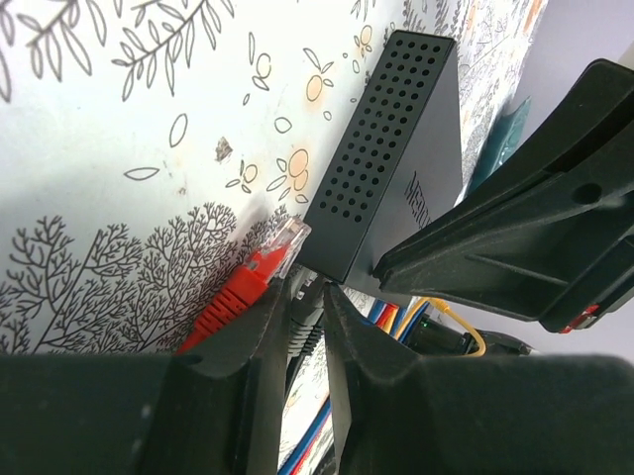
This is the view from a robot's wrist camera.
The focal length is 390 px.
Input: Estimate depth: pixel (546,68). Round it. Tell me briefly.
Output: The z-distance from the camera to pixel (546,68) is 55 centimetres.
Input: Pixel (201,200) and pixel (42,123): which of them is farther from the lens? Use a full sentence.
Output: In terms of distance to the camera, between pixel (201,200) and pixel (42,123) the larger belongs to pixel (201,200).
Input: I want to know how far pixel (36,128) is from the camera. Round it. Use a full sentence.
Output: From the viewpoint of this photo, pixel (36,128) is 6 centimetres away.
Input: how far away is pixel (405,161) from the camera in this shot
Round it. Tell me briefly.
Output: The depth at pixel (405,161) is 15 centimetres.
